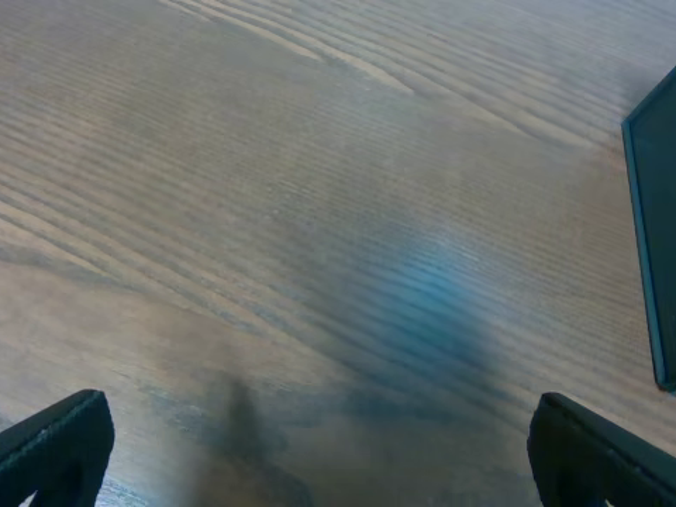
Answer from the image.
[request] I need the actual distance from point (189, 464) to point (313, 290), not the on-screen one. Give it in millimetres. Return JSON.
[reply] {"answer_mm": 85}
[request] I'd like the distance from the camera to point (620, 151). Give it in millimetres. Return JSON.
[reply] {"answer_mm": 291}
[request] Identify the one closer to the camera: point (313, 290) or point (189, 464). Return JSON.
[reply] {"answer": "point (189, 464)"}
[request] Can you tell me which is farther away, point (511, 202) or point (195, 392)? Return JSON.
[reply] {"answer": "point (511, 202)"}
[request] Checking: how far is point (620, 151) from point (195, 392) in millimetres? Return JSON.
[reply] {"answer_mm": 284}
